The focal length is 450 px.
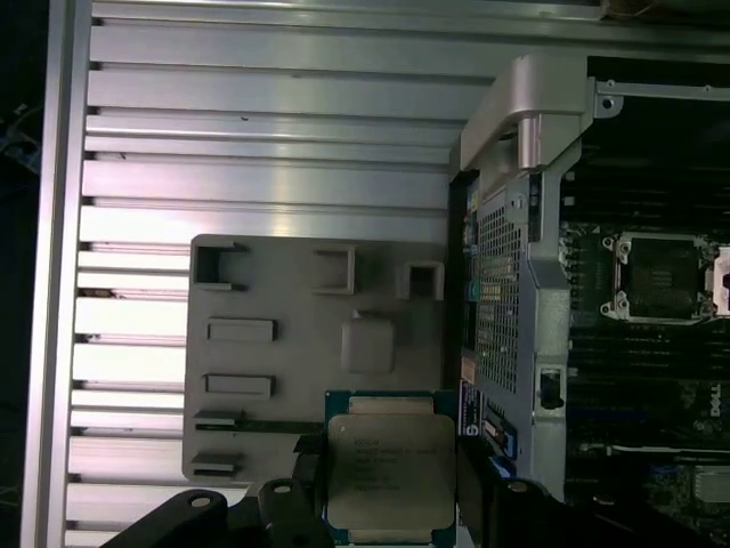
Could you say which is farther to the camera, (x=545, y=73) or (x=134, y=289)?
(x=134, y=289)

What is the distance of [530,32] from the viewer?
39.9 centimetres

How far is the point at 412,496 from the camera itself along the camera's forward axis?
0.145 metres

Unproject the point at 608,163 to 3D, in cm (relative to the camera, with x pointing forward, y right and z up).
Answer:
(37.5, 20.5, 9.7)

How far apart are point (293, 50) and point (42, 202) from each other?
0.837ft

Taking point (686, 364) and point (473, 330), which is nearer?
point (473, 330)

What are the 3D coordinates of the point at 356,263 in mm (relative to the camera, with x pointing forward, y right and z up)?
(385, -7, 14)

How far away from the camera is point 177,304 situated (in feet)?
1.269

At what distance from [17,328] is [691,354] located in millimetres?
1433

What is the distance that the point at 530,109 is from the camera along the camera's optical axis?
22.7 cm

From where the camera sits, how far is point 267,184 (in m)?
0.391

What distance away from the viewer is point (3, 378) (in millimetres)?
1171

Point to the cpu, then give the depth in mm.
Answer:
(390, 473), 145 mm

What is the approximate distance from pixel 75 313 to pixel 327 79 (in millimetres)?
300

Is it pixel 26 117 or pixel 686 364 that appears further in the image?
pixel 26 117

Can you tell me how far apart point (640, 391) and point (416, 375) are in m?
0.186

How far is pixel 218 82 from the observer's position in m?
0.393

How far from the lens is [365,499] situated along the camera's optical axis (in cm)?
14.5

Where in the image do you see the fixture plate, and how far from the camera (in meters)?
(286,344), 0.381 meters
